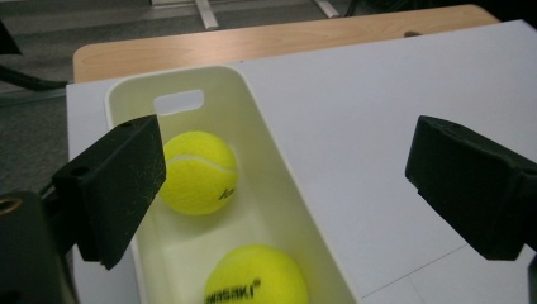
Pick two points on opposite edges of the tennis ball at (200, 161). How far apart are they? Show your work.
Actual size ≈ 6.5 cm
Edge pixels: (195, 214), (203, 132)
Size in pixels = √((203 − 195)² + (214 − 132)²) = 82 px
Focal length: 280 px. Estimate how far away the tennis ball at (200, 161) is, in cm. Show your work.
Distance = focal length × actual size / size in pixels = 280 × 6.5 / 82 = 22.2 cm
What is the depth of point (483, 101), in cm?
39.1
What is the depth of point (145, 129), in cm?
8.3
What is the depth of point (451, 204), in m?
0.076
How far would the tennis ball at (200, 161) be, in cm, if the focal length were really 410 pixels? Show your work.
Distance = focal length × actual size / size in pixels = 410 × 6.5 / 82 = 32.5 cm
